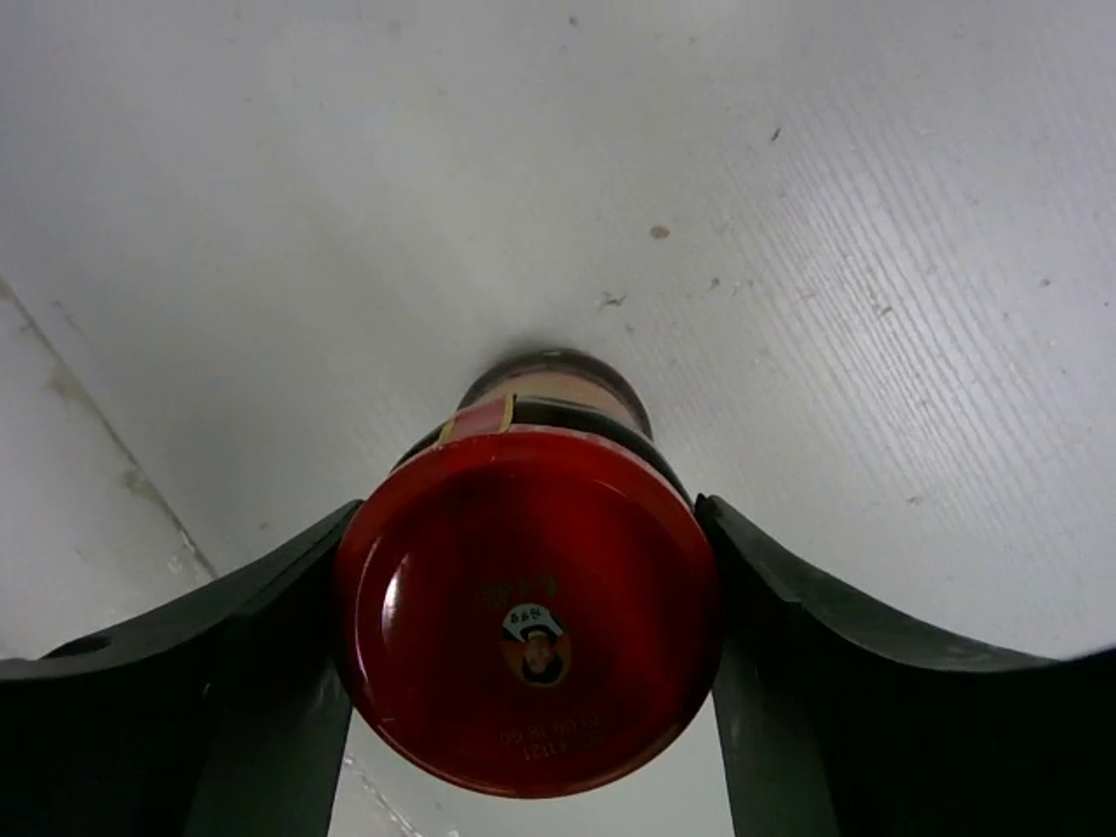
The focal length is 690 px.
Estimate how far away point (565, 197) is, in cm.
22.3
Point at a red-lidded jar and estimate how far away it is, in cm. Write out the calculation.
Position in the image: (525, 583)
Endpoints: (342, 677), (689, 507)
Size in the image = sqrt((689 - 342)^2 + (677 - 507)^2) = 386 px
Actual size ≈ 6.3 cm
Depth = focal length * actual size / size in the image = 690 * 6.3 / 386 = 11.3 cm
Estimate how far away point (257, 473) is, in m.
0.251
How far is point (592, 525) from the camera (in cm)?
10.9
